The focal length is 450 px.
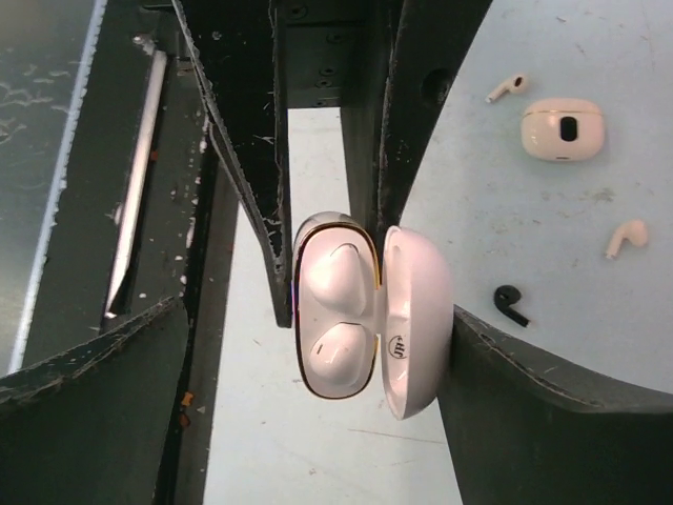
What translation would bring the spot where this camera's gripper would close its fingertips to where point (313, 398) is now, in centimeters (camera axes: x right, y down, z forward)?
(-0.4, 8.1, 15.9)

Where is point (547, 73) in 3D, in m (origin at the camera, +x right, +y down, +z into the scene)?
(0.163, -0.139, 0.362)

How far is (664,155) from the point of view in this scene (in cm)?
33.9

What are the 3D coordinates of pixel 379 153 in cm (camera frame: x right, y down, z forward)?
(1.1, -2.6, 11.8)

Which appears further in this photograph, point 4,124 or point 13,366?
point 4,124

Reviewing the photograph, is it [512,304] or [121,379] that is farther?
[512,304]

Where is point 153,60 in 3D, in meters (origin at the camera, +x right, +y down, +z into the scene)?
(-0.161, -0.169, 0.385)

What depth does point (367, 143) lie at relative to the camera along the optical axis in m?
0.127

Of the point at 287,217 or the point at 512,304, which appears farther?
the point at 512,304

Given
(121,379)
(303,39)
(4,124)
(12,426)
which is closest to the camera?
(12,426)

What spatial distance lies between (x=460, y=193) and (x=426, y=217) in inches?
1.22

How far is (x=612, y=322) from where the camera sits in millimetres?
310

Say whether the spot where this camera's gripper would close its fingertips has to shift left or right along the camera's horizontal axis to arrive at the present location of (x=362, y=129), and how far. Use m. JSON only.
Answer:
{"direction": "right", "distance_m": 0.019}

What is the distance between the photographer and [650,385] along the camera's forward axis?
11.76 inches

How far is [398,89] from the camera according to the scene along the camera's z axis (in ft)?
0.352

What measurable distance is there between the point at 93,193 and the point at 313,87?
0.278 meters

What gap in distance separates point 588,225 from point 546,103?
9.1 cm

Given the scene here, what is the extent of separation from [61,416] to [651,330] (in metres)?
0.345

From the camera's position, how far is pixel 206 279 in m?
0.337

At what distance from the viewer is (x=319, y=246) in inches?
4.65

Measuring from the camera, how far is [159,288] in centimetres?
33.2

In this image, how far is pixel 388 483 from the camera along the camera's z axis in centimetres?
29.2

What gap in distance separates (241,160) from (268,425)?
23.9cm

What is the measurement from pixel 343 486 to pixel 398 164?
0.804 ft

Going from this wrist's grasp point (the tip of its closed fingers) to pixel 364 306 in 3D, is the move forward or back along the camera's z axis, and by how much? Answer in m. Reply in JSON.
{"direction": "back", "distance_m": 0.030}

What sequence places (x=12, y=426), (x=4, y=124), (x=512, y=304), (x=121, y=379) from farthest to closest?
(x=4, y=124) → (x=512, y=304) → (x=121, y=379) → (x=12, y=426)

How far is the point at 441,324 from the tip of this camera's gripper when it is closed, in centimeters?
5.0
